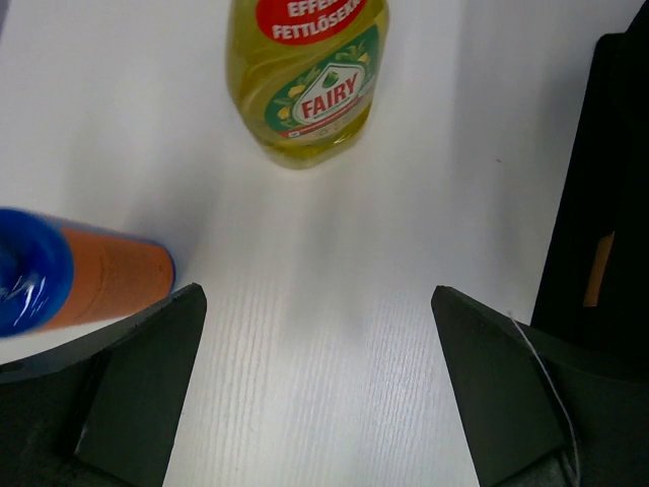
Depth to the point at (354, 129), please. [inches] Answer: about 11in
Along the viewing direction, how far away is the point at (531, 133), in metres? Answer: about 0.30m
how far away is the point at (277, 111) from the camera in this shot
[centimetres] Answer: about 21cm
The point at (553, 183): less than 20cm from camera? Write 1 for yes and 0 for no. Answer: 0
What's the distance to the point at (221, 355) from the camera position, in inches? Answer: about 11in
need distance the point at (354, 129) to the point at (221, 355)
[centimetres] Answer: about 19cm
